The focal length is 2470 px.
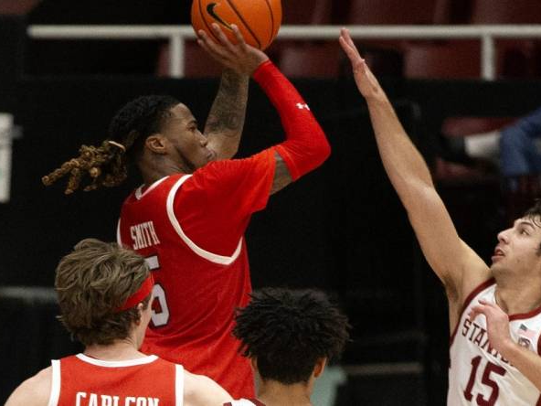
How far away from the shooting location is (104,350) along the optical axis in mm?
6924

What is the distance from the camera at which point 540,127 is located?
42.9 ft

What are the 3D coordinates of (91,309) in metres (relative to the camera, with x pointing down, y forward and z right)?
(0.29, 6.83, -0.49)

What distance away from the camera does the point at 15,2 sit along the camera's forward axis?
14441 mm

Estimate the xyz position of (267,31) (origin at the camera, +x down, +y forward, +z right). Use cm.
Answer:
(-62, 887, -1)

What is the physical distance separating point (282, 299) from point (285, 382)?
1.12 ft

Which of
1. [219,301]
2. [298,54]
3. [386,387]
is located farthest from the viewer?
[298,54]

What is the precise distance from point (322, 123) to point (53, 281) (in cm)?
178

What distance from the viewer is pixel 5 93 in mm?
14060

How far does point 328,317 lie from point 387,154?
1.84m

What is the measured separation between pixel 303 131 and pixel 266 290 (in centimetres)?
133

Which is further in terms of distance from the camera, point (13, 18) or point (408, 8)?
point (408, 8)

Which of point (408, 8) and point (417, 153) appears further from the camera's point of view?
point (408, 8)

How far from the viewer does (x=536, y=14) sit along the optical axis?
1637 centimetres

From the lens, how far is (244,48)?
8.72 meters

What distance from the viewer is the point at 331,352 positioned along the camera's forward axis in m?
7.00

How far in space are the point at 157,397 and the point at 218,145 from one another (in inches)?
96.3

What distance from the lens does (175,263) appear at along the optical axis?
8481 mm

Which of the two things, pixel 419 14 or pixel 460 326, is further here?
pixel 419 14

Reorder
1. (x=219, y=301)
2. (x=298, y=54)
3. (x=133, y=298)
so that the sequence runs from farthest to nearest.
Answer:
(x=298, y=54), (x=219, y=301), (x=133, y=298)

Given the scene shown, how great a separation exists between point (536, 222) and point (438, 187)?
450cm

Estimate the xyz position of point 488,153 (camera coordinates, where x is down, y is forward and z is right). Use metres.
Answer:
(-0.27, 13.18, 1.16)

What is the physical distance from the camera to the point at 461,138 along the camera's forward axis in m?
13.3
